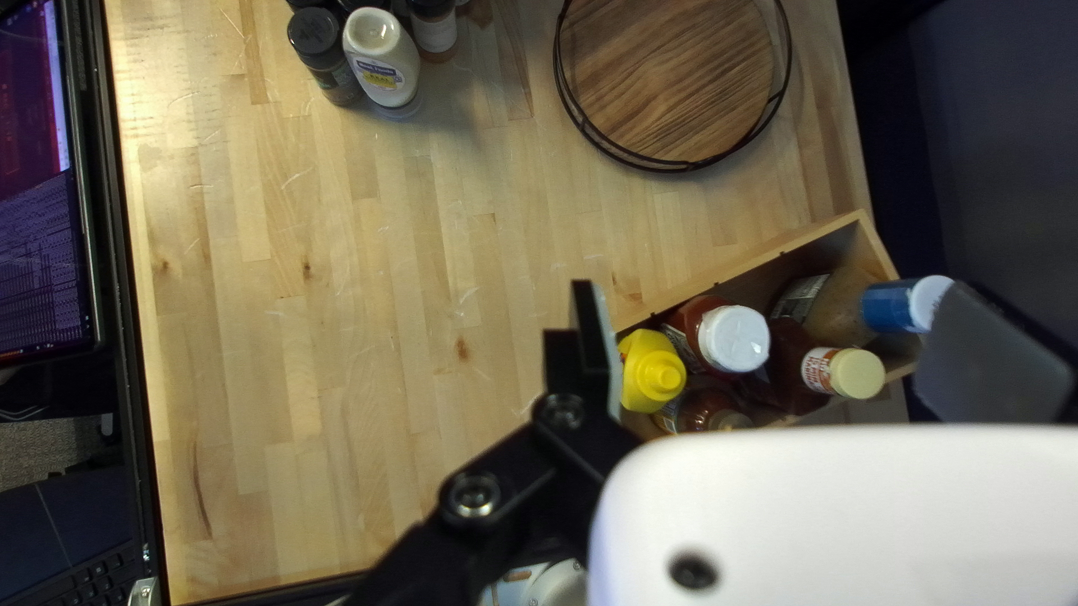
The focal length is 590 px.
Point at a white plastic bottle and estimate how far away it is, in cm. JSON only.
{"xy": [379, 47], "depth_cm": 47.8}
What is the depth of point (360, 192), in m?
0.596
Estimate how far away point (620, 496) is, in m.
0.085
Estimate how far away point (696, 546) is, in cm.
7.5
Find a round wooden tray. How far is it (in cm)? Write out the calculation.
Pixel: (671, 89)
Edges: (557, 85), (786, 85)
Span in pixels = 786 - 557 = 229 px
Actual span ≈ 24.2 cm
Depth = focal length · actual span / span in pixels = 590 · 24.2 / 229 = 62.3 cm
